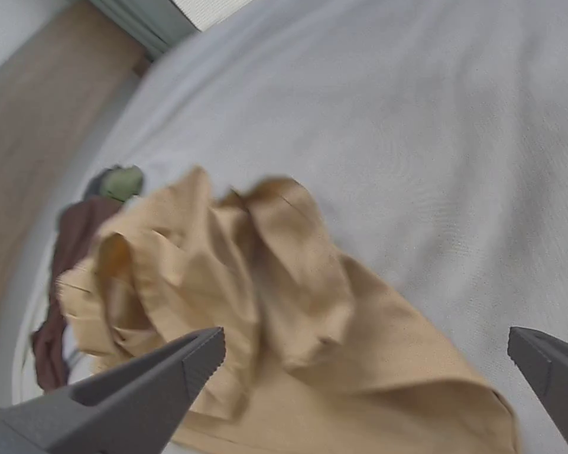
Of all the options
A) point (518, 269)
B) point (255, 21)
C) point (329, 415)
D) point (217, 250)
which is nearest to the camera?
point (518, 269)

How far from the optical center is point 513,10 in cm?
21.4

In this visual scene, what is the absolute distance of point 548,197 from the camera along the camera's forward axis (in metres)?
0.14

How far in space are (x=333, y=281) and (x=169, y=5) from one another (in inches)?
56.25

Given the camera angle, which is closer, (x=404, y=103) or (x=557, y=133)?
(x=557, y=133)

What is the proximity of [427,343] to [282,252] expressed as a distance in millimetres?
120

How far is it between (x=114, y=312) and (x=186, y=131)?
0.39m

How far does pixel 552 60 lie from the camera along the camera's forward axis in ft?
0.55

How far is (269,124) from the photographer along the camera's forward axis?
0.40m

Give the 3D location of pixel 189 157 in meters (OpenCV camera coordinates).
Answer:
(-0.160, -0.111, 0.507)

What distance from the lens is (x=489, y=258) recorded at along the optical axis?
16.0 cm

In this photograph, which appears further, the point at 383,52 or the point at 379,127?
the point at 383,52

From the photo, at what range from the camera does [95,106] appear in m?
1.07

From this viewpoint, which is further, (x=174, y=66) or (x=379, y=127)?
(x=174, y=66)

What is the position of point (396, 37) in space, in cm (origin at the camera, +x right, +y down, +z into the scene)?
(13.1, -23.3, 31.4)

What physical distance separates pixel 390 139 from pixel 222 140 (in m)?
0.28

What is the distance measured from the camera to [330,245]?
188mm

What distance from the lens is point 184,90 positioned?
73.0cm

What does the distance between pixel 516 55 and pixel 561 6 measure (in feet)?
0.34

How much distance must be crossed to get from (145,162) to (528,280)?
67.7 cm

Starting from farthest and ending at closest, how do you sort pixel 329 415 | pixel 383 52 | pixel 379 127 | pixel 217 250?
pixel 383 52, pixel 379 127, pixel 217 250, pixel 329 415

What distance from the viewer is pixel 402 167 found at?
0.23 meters

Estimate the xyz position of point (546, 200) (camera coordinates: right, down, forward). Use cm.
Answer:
(16.0, -1.1, 14.4)
